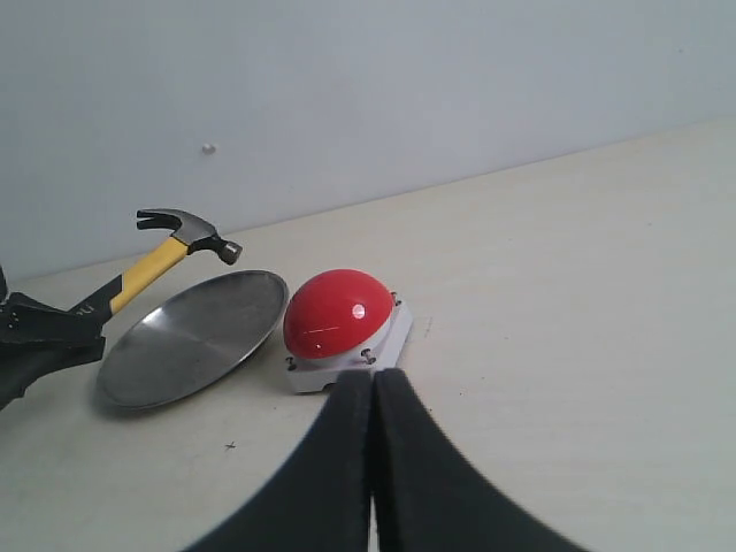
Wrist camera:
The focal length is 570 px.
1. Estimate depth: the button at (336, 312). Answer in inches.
16.7 inches
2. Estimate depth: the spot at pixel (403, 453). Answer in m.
0.083 metres
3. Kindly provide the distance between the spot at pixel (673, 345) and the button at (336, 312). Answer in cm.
22.7 centimetres
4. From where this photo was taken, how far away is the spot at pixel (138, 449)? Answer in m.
0.479 metres
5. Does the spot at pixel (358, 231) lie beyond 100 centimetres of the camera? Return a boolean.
false
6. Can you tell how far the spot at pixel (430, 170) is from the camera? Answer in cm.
70.2 centimetres
